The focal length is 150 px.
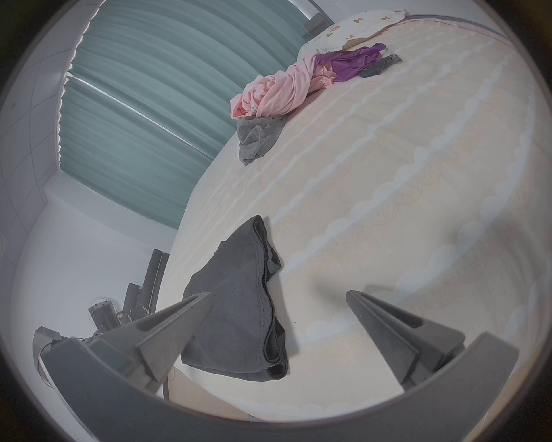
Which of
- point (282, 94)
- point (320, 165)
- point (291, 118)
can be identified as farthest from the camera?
point (291, 118)

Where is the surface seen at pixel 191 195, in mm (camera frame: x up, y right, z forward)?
(251, -837, 1348)

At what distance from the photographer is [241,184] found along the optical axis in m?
0.390

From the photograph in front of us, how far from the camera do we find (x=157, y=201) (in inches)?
74.28

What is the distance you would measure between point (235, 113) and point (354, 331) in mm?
502

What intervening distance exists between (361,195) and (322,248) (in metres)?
0.066

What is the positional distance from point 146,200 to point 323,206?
264.5 centimetres

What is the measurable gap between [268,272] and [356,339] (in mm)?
116

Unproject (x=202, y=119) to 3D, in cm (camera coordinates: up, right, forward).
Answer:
(102.3, -73.9, 122.6)

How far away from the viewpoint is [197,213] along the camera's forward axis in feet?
2.230

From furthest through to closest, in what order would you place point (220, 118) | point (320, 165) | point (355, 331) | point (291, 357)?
1. point (220, 118)
2. point (320, 165)
3. point (291, 357)
4. point (355, 331)

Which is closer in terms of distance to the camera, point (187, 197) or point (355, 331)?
point (355, 331)

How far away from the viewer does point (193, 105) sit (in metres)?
1.102

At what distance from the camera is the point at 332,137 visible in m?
0.201

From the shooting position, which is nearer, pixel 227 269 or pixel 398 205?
pixel 398 205

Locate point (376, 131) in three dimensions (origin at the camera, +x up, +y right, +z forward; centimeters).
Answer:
(11.1, 12.5, 14.6)

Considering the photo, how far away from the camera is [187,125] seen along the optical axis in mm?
1233

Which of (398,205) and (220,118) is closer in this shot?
(398,205)

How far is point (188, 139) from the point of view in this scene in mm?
1350

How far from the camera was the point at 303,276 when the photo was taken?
0.147 meters

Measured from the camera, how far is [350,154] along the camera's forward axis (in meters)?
0.165

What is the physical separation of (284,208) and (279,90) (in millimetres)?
292

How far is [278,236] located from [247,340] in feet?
0.440
